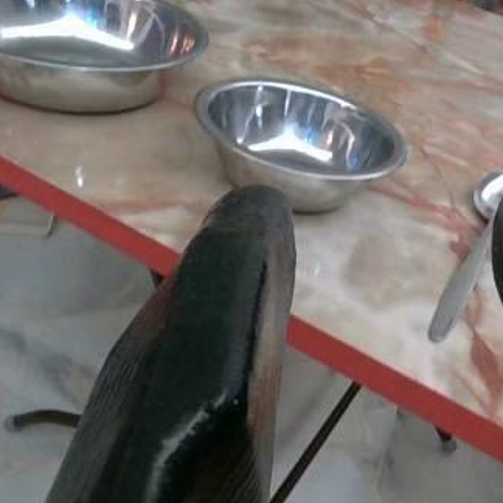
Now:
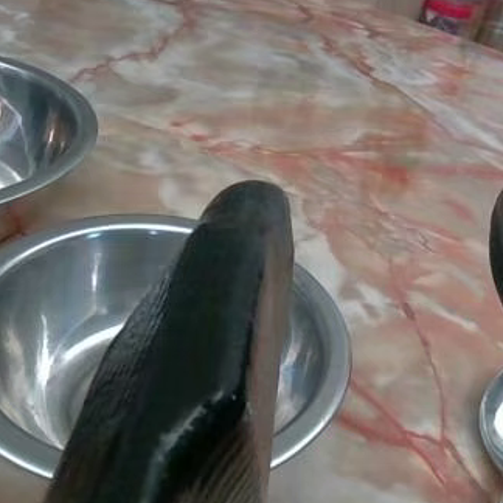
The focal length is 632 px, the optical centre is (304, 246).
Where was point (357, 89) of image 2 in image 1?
[366, 28]
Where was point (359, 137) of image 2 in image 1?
[373, 59]
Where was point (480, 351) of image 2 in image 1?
[471, 174]
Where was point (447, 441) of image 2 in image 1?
[455, 209]
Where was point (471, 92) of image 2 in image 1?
[451, 34]
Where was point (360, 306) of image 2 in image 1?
hidden
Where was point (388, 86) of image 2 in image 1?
[387, 27]
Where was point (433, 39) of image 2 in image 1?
out of view
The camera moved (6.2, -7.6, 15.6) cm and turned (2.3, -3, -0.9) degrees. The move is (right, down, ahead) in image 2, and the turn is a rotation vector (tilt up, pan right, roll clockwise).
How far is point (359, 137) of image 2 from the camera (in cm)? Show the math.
Same point in image 1: (373, 59)
Lens distortion: small
Corrected for the turn = (373, 59) rotated by (-2.3, 3, 0.9) degrees = (408, 86)
Parallax in y = 86 - 137 = -51 px
Pixels from centre = 86 - 246 = -160 px
Depth = (focal length * move down - pixels from centre * move ahead) / parallax = (632 * (-7.6) - (-160) * 15.6) / (-51) = (-4803.2 - (-2496)) / (-51) = -2307.2 / (-51) = 45.2 cm
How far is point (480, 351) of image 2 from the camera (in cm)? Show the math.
Same point in image 1: (471, 174)
Lens distortion: small
Corrected for the turn = (471, 174) rotated by (-2.3, 3, 0.9) degrees = (507, 202)
Parallax in y = 202 - 351 = -149 px
Pixels from centre = 202 - 246 = -44 px
Depth = (focal length * move down - pixels from centre * move ahead) / parallax = (632 * (-7.6) - (-44) * 15.6) / (-149) = (-4803.2 - (-686.4)) / (-149) = -4116.8 / (-149) = 27.6 cm
